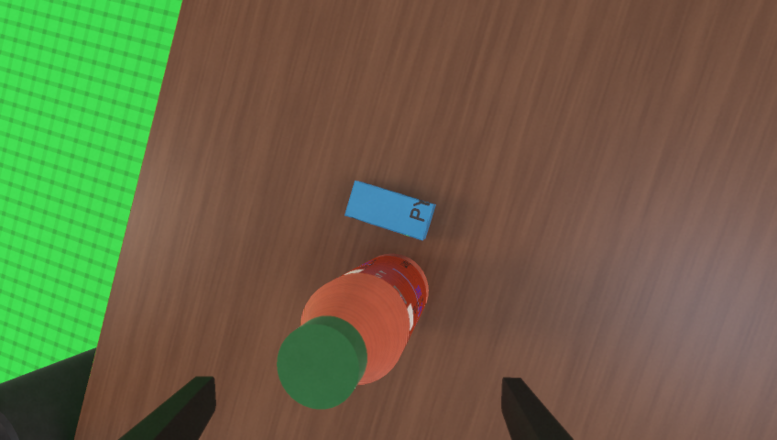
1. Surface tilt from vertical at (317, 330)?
90°
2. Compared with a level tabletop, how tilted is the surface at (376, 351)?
70°
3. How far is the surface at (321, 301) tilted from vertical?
20°
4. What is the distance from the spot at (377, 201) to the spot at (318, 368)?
145 mm
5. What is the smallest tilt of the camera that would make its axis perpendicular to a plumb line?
80°
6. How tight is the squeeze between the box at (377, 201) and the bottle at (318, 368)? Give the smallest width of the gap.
15 mm
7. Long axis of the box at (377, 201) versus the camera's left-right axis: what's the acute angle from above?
17°
